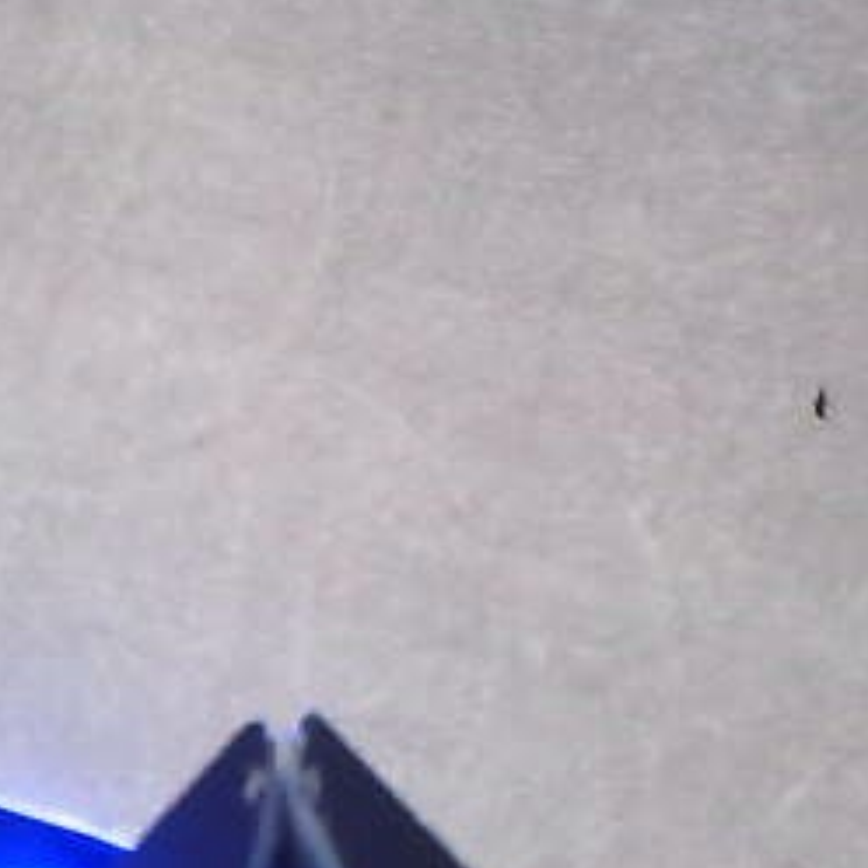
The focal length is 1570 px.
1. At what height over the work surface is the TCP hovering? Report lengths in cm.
20.5 cm.
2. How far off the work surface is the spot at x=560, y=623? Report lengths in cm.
0.0 cm.
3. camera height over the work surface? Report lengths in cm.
33.5 cm.
